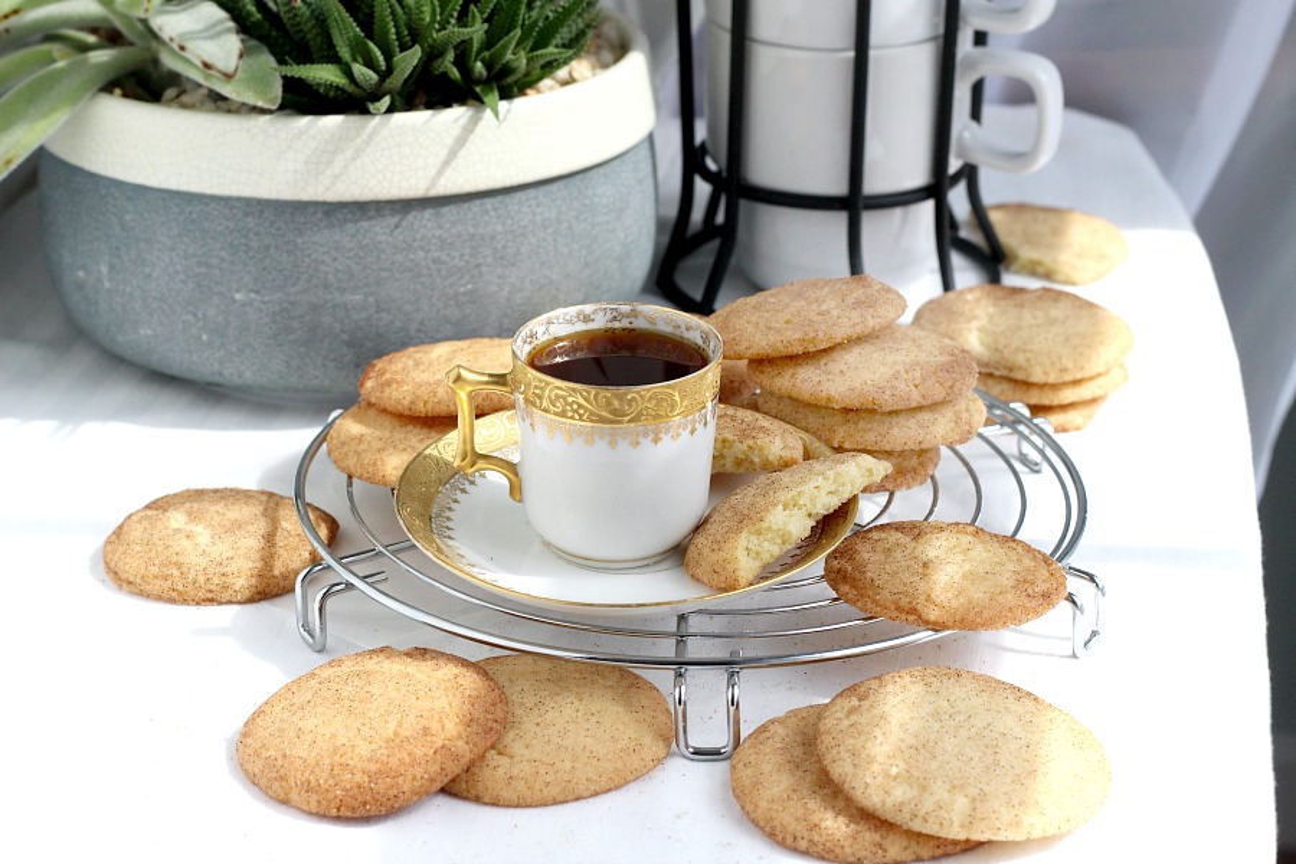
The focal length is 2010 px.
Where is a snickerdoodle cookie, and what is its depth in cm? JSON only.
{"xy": [962, 756], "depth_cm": 51.0}
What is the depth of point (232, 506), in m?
0.63
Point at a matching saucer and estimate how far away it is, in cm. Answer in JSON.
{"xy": [534, 566], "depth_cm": 58.0}
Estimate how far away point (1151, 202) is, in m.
0.90
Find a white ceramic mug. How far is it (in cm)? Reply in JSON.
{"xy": [602, 441], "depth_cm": 56.1}
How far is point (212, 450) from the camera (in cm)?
69.3
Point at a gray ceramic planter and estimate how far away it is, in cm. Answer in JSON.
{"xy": [343, 228], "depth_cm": 66.6}
